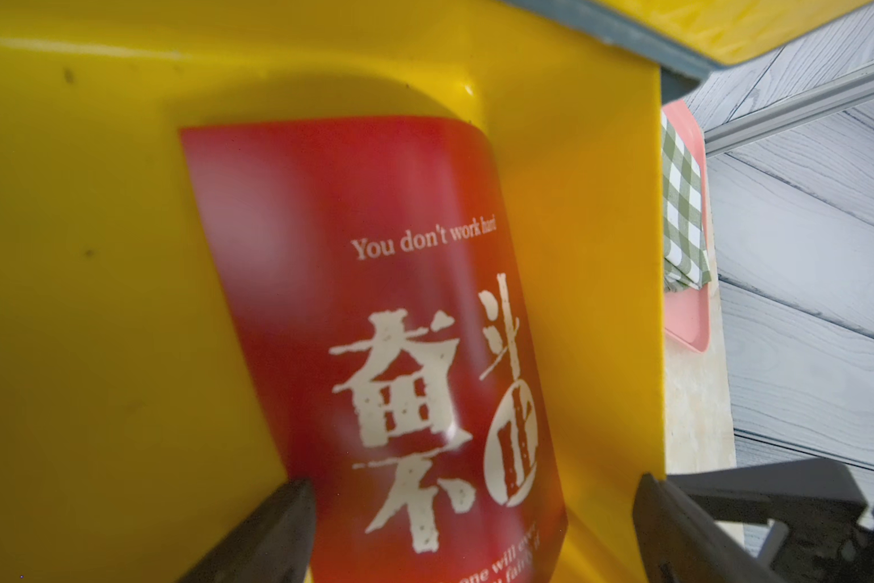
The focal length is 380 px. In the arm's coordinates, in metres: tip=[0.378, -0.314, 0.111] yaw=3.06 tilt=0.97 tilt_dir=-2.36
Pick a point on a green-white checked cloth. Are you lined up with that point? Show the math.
Green-white checked cloth: at (684, 229)
Spot straight below the gripper: (464, 491)
Gap right in the picture ≈ 0.390 m
Gap up in the picture ≈ 0.166 m
Picture right, in the arm's axes = (cos(yaw), sin(yaw)) = (cos(3.06), sin(3.06)) = (-0.997, 0.082)
Picture up, in the arm's axes = (-sin(yaw), cos(yaw)) = (-0.082, -0.997)
Move = gap right × picture right + gap up × picture up = 0.390 × (-0.997, 0.082) + 0.166 × (-0.082, -0.997) = (-0.402, -0.134) m
Target = tip + move = (0.378, -0.314) + (-0.402, -0.134) = (-0.024, -0.448) m
Length of the move = √((-0.402)² + (-0.134)²) = 0.424 m
Lined up (within 0.02 m)? 0.424 ≥ 0.02, so no
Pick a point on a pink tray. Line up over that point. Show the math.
Pink tray: at (684, 305)
Spot straight below the gripper: (464, 491)
Gap right in the picture ≈ 0.412 m
Gap up in the picture ≈ 0.090 m
Picture right, in the arm's axes = (cos(yaw), sin(yaw)) = (cos(3.06), sin(3.06)) = (-0.997, 0.082)
Picture up, in the arm's axes = (-sin(yaw), cos(yaw)) = (-0.082, -0.997)
Move = gap right × picture right + gap up × picture up = 0.412 × (-0.997, 0.082) + 0.090 × (-0.082, -0.997) = (-0.418, -0.056) m
Target = tip + move = (0.378, -0.314) + (-0.418, -0.056) = (-0.040, -0.370) m
Length of the move = √((-0.418)² + (-0.056)²) = 0.422 m
Already lined up (within 0.02 m)? 0.422 ≥ 0.02, so no
